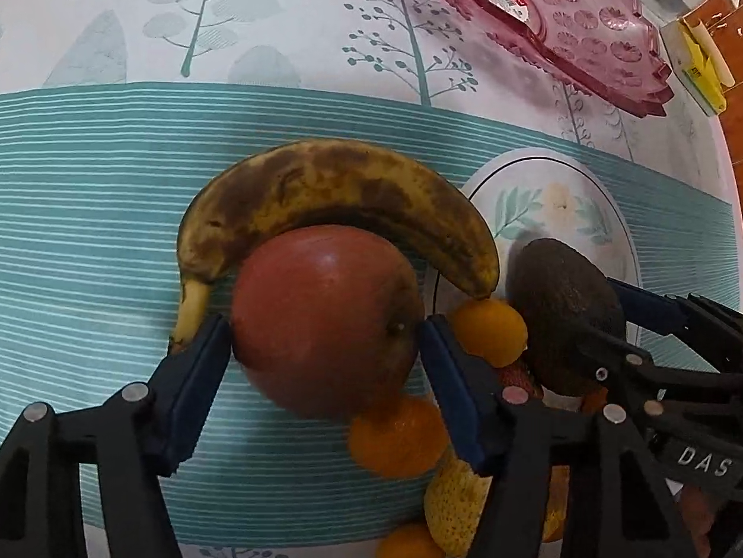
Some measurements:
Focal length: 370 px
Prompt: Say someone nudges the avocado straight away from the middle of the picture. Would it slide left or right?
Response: right

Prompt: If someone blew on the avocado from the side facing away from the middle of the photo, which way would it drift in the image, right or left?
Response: left

